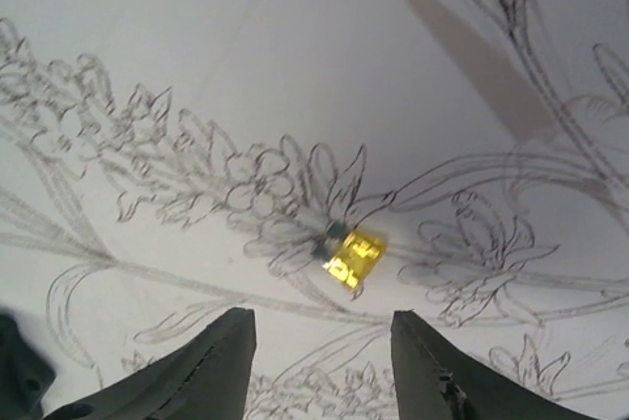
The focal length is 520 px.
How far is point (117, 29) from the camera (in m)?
0.140
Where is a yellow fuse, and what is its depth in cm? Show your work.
Position in the image: (361, 250)
Edge pixels: (338, 279), (373, 236)
Apparent size = √((373 - 338)² + (279 - 236)²) = 55 px
Real size ≈ 1.8 cm
Distance = focal length × real size / apparent size = 520 × 1.8 / 55 = 17.0 cm
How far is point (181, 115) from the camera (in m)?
0.149
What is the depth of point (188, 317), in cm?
18.1
